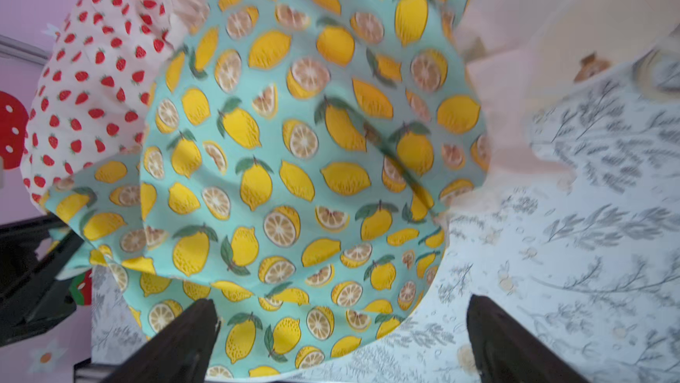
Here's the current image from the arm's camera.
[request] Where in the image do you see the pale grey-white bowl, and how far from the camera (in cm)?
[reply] I can't tell, because I don't see any pale grey-white bowl.
